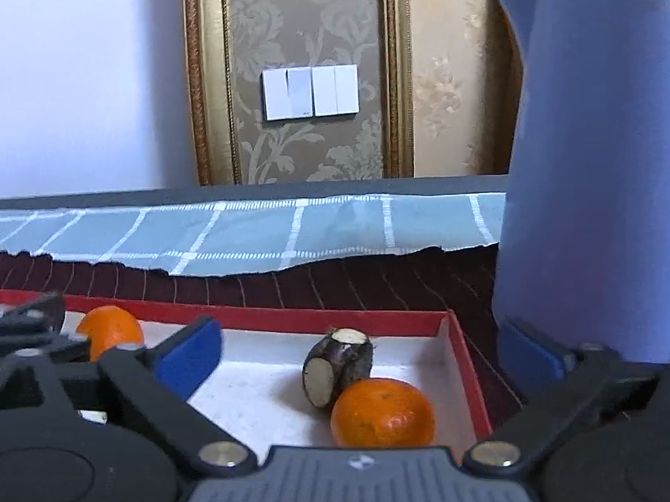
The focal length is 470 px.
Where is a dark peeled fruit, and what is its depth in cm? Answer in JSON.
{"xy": [338, 364], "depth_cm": 19.8}
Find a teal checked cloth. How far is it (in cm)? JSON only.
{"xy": [250, 230], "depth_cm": 44.2}
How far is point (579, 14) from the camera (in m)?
0.20
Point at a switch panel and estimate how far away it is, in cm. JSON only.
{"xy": [311, 91], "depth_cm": 81.6}
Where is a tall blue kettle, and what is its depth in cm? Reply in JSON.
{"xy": [618, 156], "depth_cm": 20.0}
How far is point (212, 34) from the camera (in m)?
0.72
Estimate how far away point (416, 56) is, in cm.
92.3
